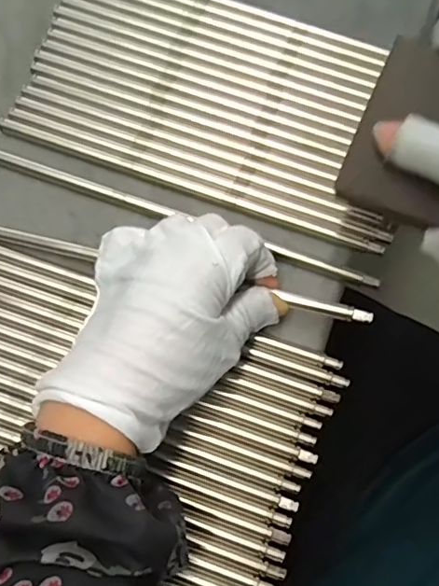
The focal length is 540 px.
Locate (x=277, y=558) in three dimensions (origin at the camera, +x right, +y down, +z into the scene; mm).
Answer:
(28, 127, 252)

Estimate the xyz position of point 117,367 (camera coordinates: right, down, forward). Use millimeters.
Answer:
(-41, 30, 217)

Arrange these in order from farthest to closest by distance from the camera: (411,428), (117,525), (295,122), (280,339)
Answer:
1. (411,428)
2. (295,122)
3. (280,339)
4. (117,525)

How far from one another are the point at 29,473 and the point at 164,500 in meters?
0.060

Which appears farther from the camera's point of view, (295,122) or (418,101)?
(295,122)

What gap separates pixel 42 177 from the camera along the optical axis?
31.4 cm

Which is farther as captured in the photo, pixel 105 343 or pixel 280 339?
pixel 280 339

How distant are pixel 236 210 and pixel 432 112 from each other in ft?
0.363

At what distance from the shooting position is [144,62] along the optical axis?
1.073 ft

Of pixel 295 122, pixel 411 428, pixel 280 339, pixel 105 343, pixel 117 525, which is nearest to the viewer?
pixel 117 525

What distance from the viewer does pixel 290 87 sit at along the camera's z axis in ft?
1.058

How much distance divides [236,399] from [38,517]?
0.117 m

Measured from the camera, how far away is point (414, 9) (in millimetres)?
350

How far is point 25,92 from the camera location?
12.84 inches

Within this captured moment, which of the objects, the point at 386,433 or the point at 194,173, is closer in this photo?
the point at 194,173

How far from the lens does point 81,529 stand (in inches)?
7.20

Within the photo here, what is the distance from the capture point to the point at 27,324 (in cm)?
28.7

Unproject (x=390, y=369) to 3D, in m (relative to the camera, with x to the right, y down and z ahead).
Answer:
(0.134, 0.061, 0.420)

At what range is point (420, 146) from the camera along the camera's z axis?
0.723 ft

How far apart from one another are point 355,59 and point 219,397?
21.1 centimetres

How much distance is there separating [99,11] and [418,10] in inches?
7.78

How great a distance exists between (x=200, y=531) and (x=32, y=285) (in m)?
0.155

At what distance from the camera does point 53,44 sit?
0.336 meters
